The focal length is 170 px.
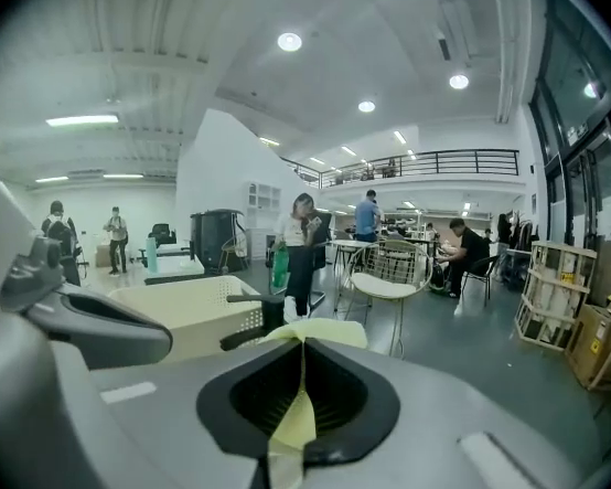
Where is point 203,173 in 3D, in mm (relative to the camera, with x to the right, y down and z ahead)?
(-2071, -1472, 2991)

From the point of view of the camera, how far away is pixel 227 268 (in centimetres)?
252.5

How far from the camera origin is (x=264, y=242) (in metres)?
3.876

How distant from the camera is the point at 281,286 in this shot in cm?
138.4

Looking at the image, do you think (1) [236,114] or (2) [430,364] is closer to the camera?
(2) [430,364]

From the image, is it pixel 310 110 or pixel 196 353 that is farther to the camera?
pixel 310 110

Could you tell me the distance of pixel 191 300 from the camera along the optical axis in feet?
1.339

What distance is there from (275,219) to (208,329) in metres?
4.352

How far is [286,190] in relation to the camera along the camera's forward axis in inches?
184.53

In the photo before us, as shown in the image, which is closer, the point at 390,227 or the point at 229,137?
the point at 229,137

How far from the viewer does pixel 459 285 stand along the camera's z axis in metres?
1.727

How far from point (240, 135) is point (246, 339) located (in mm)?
4574

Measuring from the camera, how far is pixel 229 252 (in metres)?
2.552

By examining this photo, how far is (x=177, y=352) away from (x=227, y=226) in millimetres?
2631

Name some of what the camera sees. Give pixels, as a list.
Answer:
- towel (293, 424)

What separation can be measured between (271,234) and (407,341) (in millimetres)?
3600

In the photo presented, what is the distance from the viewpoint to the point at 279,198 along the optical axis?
453.2cm

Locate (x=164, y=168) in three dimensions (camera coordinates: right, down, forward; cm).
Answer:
(-400.6, -225.8, 375.4)
